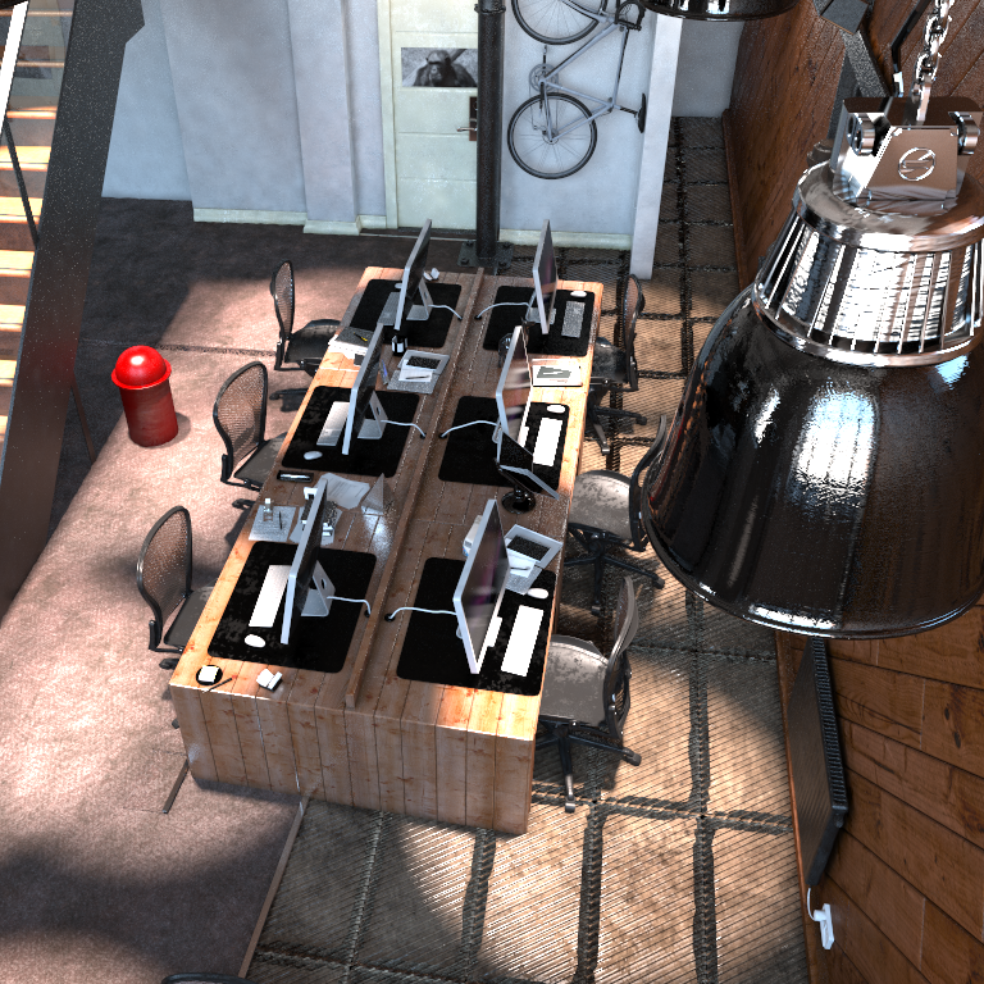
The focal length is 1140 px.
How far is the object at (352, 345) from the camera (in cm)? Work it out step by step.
Edge pixels: (329, 340), (366, 352)
Real size ≈ 26.0 cm
Apparent size = √((366 − 329)² + (352 − 340)²) = 39 px
Distance from the camera = focal length × real size ÷ apparent size = 1140 × 26.0 ÷ 39 = 760.0 cm
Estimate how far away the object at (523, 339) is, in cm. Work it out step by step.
Edge pixels: (498, 355), (538, 324)
Real size ≈ 32.7 cm
Apparent size = √((538 − 498)² + (355 − 324)²) = 51 px
Distance from the camera = focal length × real size ÷ apparent size = 1140 × 32.7 ÷ 51 = 730.9 cm
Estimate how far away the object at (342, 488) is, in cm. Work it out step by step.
Edge pixels: (316, 484), (363, 497)
Real size ≈ 28.0 cm
Apparent size = √((363 − 316)² + (497 − 484)²) = 49 px
Distance from the camera = focal length × real size ÷ apparent size = 1140 × 28.0 ÷ 49 = 651.4 cm
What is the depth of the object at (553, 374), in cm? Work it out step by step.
Edge pixels: (531, 372), (581, 373)
Real size ≈ 31.7 cm
Apparent size = √((581 − 531)² + (373 − 372)²) = 50 px
Distance from the camera = focal length × real size ÷ apparent size = 1140 × 31.7 ÷ 50 = 722.8 cm
